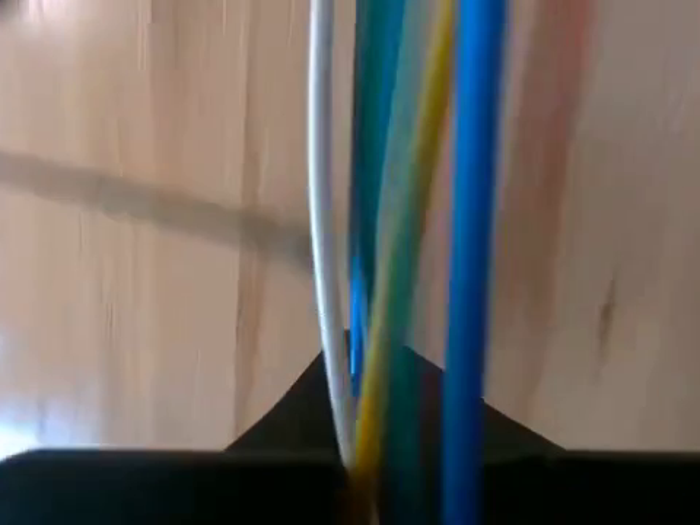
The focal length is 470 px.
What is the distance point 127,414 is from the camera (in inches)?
8.48

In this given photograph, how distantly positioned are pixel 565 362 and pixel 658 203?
4.7cm

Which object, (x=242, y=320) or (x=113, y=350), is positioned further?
(x=113, y=350)

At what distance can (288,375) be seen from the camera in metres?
0.174

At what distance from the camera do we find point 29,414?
0.250 meters

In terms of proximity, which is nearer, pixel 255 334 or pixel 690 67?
pixel 690 67

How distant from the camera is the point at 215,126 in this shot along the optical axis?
0.163 metres

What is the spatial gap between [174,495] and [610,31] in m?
0.131

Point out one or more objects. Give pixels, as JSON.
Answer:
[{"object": "wires", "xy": [356, 416]}]

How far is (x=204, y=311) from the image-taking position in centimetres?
18.3

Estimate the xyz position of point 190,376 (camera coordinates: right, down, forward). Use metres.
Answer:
(-0.067, 0.048, 0.194)

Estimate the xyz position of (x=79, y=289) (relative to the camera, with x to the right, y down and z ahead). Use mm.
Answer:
(-126, 13, 210)

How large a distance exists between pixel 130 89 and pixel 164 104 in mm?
17

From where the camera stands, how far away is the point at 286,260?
164 millimetres

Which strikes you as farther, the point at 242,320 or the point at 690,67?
the point at 242,320

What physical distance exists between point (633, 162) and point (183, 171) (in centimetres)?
14.1

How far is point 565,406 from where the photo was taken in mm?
139

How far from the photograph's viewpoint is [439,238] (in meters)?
0.145
